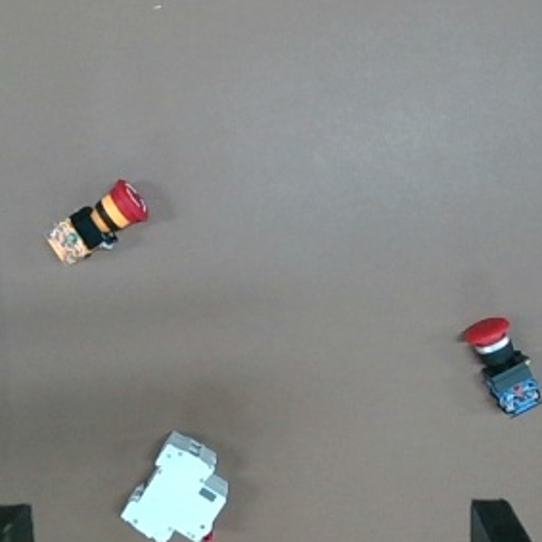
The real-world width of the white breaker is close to 0.061 m.
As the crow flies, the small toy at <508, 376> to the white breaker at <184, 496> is 0.283 m.
